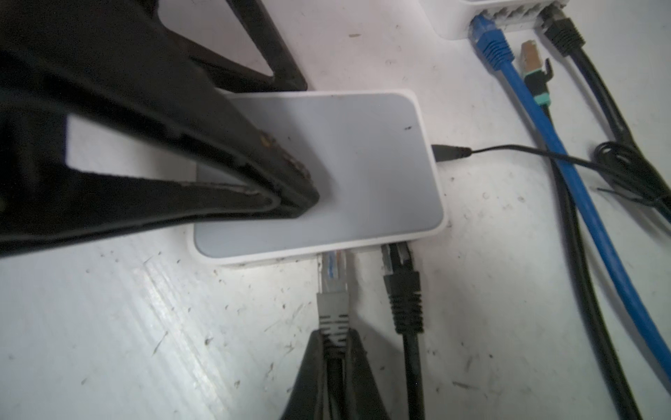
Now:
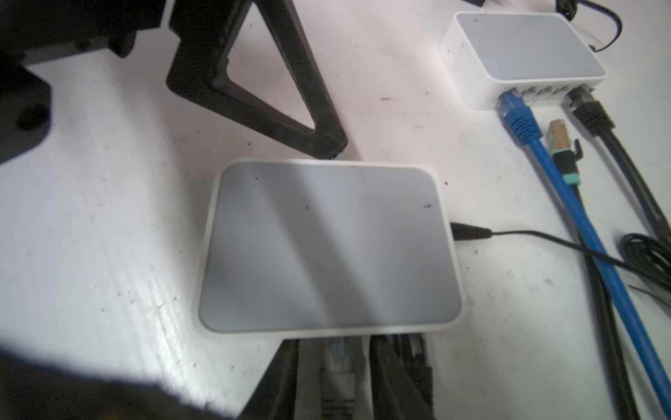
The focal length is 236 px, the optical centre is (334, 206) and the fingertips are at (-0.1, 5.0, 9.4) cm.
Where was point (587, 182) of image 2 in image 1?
[558, 102]
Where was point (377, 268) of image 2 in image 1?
[362, 190]
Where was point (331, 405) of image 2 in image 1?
[328, 320]
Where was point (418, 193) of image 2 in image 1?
[398, 116]
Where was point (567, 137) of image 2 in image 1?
[538, 57]
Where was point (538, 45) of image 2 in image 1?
out of view
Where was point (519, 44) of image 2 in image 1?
out of view
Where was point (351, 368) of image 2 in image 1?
[344, 288]
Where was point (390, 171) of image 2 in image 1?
[370, 97]
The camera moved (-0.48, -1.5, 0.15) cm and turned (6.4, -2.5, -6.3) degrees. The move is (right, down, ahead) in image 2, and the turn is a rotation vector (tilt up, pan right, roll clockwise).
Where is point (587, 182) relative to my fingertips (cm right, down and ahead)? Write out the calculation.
Match in image 1: (558, 102)
Lens distortion: small, but non-square pixels can throw off triangulation
Depth ≈ 15.6 cm
Right of the camera ≈ 16.9 cm
Down from the camera ≈ -1.5 cm
Offset = (right, down, depth) - fingertips = (16.9, -1.5, 15.6) - (-0.1, 5.0, 9.4) = (17.0, -6.5, 6.2) cm
Is that point where the fingertips would close? no
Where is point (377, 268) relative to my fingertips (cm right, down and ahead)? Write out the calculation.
Match in image 1: (362, 190)
Lens distortion: small, but non-square pixels can throw off triangulation
Depth ≈ 9.4 cm
Right of the camera ≈ 1.7 cm
Down from the camera ≈ 2.3 cm
Offset = (right, down, depth) - fingertips = (1.7, 2.3, 9.4) - (-0.1, 5.0, 9.4) = (1.8, -2.7, 0.0) cm
Is that point where the fingertips would close? no
